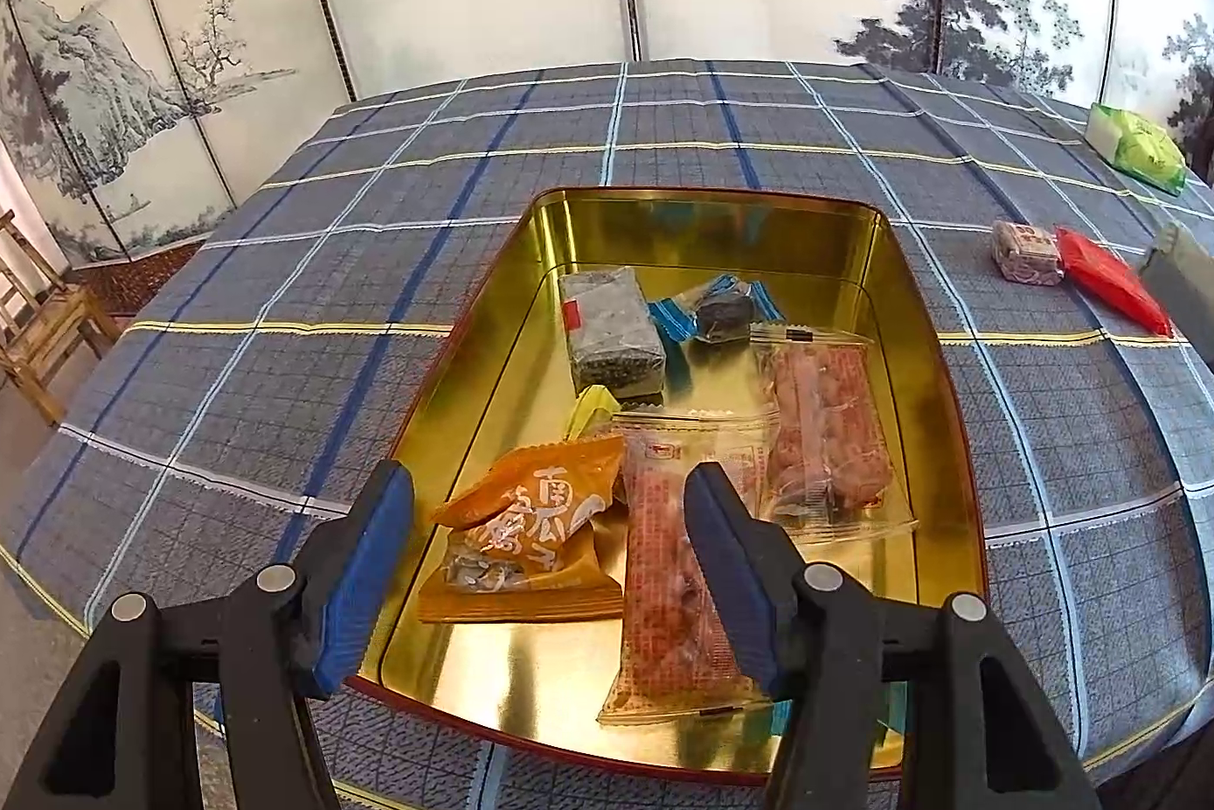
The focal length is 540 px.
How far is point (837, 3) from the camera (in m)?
0.60
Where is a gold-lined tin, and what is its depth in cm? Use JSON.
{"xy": [726, 199], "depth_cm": 24.6}
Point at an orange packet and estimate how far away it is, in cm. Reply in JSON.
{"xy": [535, 535], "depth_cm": 15.0}
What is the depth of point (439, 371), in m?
0.18
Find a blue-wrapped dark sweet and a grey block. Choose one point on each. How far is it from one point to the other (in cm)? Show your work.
Blue-wrapped dark sweet: pixel (718, 306), depth ~ 22.6 cm
Grey block: pixel (610, 334), depth ~ 21.3 cm
Gap in the image plane ~ 5.1 cm
Depth gap = 22.6 - 21.3 = 1.3 cm
Distance = sqrt(gap in the image plane**2 + depth gap**2) = sqrt(5.1**2 + 1.3**2) = 5.3 cm
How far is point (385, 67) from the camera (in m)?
0.81
